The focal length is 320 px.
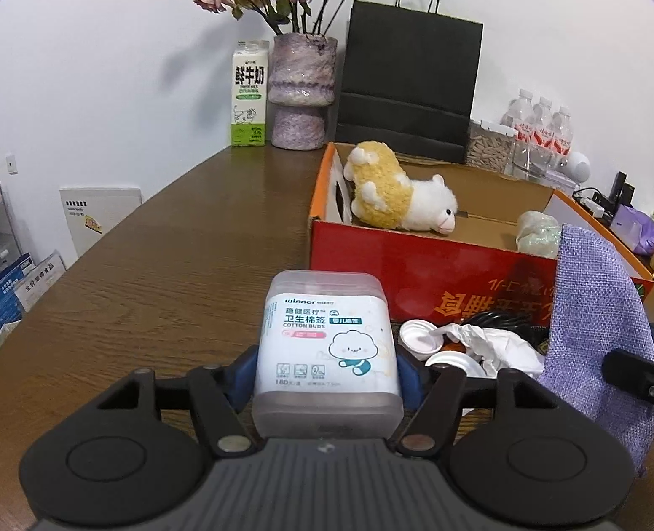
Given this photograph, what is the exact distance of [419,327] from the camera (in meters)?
0.20

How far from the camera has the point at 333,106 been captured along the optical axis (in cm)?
60.5

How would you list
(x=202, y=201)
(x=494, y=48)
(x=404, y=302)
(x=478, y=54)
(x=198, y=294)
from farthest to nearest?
(x=494, y=48), (x=478, y=54), (x=202, y=201), (x=198, y=294), (x=404, y=302)

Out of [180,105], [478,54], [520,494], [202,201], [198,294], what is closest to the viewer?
[520,494]

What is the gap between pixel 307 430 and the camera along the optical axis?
0.362 feet

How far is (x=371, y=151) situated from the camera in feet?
1.04

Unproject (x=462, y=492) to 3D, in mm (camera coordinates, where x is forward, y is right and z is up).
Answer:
(41, 24, -40)

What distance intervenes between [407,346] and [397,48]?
21.40 inches

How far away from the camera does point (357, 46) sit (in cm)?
48.2

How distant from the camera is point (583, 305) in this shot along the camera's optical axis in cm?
12.7

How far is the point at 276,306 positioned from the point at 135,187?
901 millimetres

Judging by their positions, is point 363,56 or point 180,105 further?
point 180,105

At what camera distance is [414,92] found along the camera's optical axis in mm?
514

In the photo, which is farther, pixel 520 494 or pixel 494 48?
pixel 494 48

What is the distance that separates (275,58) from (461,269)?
54.8 centimetres

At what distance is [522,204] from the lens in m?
0.38

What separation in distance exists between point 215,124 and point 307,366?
29.27 inches

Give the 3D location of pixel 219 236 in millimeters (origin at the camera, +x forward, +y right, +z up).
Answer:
(301, -107, 30)

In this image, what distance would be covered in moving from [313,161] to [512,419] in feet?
1.76

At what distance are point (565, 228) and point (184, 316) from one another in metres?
0.25

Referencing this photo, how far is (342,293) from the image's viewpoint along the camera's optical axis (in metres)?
0.15

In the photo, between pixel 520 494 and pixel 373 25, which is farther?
pixel 373 25

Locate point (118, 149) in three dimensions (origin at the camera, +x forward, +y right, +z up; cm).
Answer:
(74.1, -61.9, 35.1)
